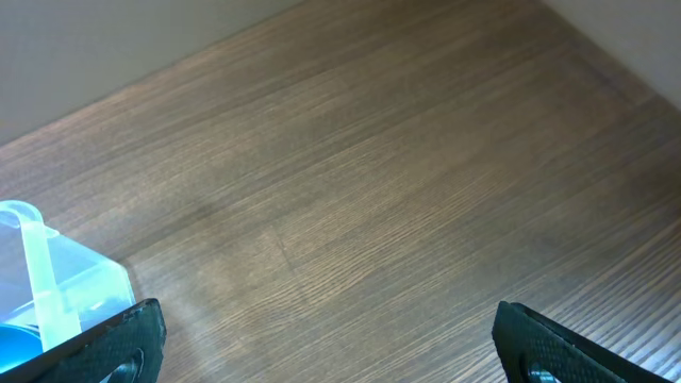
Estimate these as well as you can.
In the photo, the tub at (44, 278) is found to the left of the gripper.
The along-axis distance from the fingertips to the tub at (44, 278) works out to 114 millimeters.
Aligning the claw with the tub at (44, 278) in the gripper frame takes 201 millimeters to the left and 80 millimeters down.
